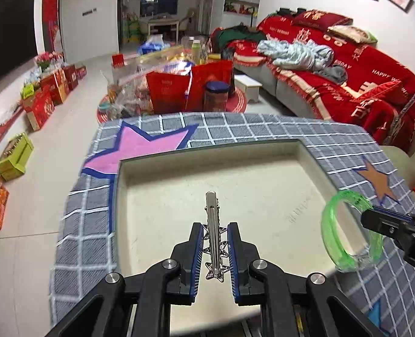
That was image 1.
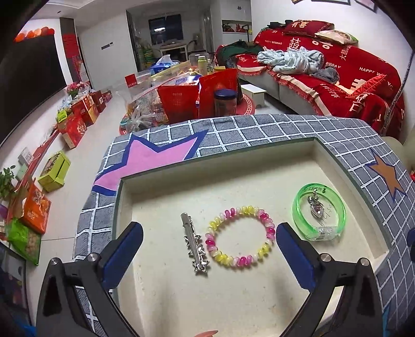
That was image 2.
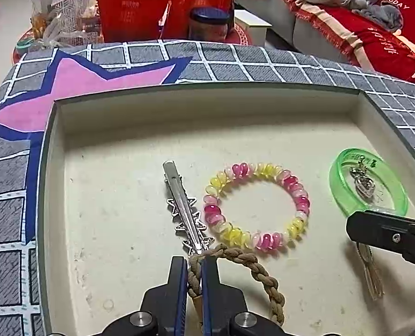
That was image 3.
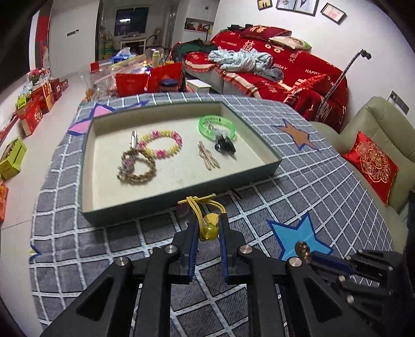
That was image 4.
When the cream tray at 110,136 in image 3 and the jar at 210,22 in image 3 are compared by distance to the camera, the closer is the cream tray.
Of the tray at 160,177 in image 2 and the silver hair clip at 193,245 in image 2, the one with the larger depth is the tray.
